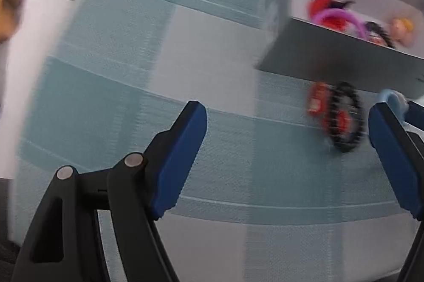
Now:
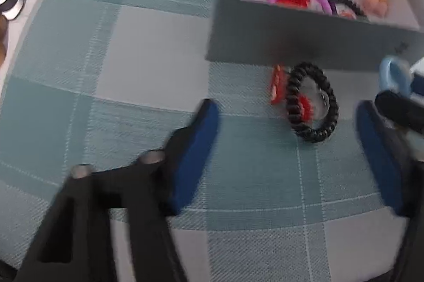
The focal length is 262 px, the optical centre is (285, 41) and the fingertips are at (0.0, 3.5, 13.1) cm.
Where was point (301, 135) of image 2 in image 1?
[336, 145]
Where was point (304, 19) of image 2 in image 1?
[355, 46]
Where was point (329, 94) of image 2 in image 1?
[359, 111]
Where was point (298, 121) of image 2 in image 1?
[336, 133]
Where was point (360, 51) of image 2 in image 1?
[389, 77]
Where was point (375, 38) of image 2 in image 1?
[404, 67]
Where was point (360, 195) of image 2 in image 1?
[377, 202]
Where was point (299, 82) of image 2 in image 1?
[339, 98]
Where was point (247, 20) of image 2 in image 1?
[306, 40]
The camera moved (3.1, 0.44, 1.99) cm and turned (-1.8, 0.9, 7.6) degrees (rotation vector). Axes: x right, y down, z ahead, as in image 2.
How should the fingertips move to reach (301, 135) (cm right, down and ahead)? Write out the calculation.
In image 1: (336, 145)
Lens distortion: too large to triangulate
Depth by eye ≈ 15.0 cm
Right of the camera ≈ 0.9 cm
Down from the camera ≈ 5.7 cm
Offset = (right, down, depth) - fingertips = (0.9, 5.7, 15.0) - (0.0, 3.5, 13.1) = (0.9, 2.2, 1.9) cm
Would the fingertips close on that exact spot? no
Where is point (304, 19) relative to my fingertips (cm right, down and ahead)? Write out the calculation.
In image 1: (355, 46)
Lens distortion: small
With the camera's turn undone = (355, 46) rotated by (1.8, -0.9, -7.6) degrees = (350, 29)
Parallax in x = 350 - 304 = 46 px
Pixels from centre = 350 - 285 = 65 px
Depth = (focal length · move right - pixels from centre · move ahead) / parallax = (262 · 3.1 - 65 · 1.99) / 46 = (812.2 - 129.35) / 46 = 682.85 / 46 = 14.8 cm
Right of the camera = (x - centre x) · depth / focal length = (304 - 285) · 14.8 / 262 = 1.1 cm
Down from the camera = (y - centre y) · depth / focal length = (19 - 41) · 14.8 / 262 = -1.2 cm
Offset = (right, down, depth) - fingertips = (1.1, -1.2, 14.8) - (0.0, 3.5, 13.1) = (1.1, -4.7, 1.7) cm
Would the fingertips close on that exact spot? no
